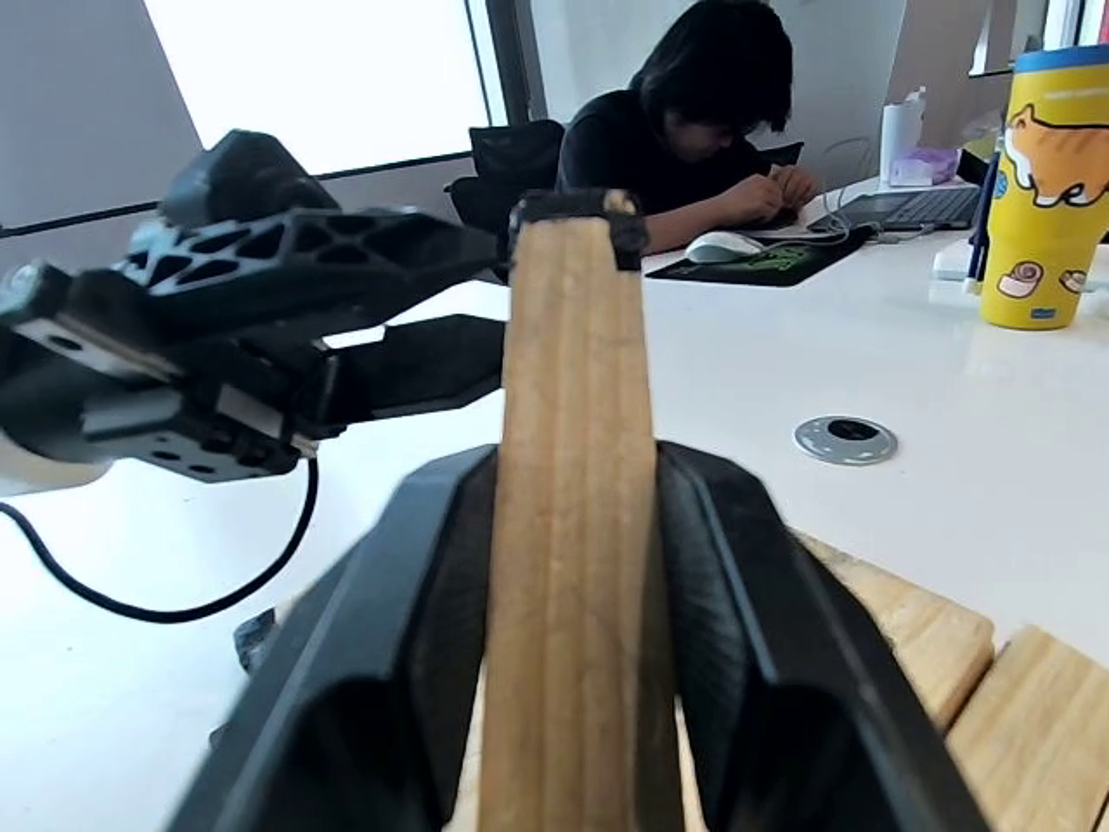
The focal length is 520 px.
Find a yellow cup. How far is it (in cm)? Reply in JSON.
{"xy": [1040, 167], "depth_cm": 39.3}
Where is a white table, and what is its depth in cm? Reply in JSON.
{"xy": [141, 727], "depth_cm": 22.0}
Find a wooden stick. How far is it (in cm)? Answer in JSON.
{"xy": [572, 572], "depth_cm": 8.2}
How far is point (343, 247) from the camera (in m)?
0.11
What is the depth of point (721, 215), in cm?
94.5
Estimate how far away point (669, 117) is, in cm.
98.0
